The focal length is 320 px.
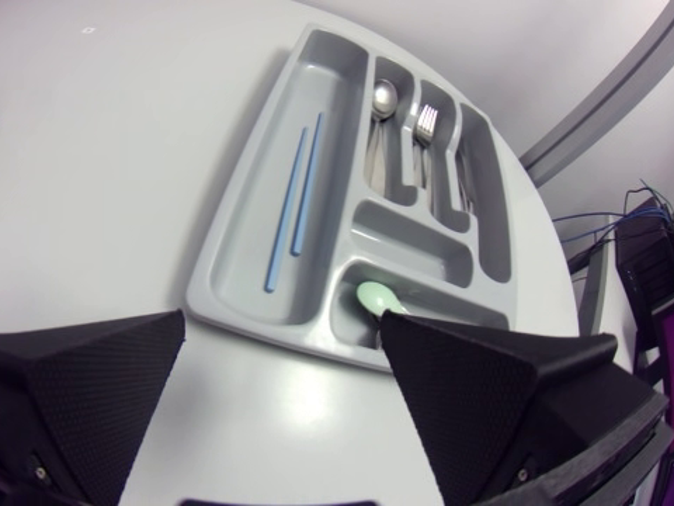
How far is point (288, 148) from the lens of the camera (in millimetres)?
290

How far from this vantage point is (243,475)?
16.9 cm

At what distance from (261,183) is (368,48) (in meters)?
0.236

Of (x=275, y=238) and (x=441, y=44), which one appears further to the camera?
(x=441, y=44)

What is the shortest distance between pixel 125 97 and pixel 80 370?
30.5 centimetres

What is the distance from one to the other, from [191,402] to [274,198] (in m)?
0.172

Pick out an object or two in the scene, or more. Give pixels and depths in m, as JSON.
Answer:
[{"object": "organizer", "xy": [257, 211], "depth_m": 0.249}]

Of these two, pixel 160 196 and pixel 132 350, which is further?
pixel 160 196

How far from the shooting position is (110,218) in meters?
0.195

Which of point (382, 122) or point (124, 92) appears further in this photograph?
point (382, 122)

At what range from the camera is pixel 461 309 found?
269 millimetres

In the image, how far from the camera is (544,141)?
498 millimetres

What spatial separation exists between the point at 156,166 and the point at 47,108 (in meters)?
0.157

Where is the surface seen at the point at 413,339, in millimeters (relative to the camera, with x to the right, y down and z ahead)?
(24, 26, 93)

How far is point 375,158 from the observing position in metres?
0.325

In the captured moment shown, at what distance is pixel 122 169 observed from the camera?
0.697 ft

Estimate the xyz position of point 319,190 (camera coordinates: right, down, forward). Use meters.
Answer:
(-0.015, -0.056, 0.281)

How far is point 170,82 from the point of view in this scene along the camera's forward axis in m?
0.268
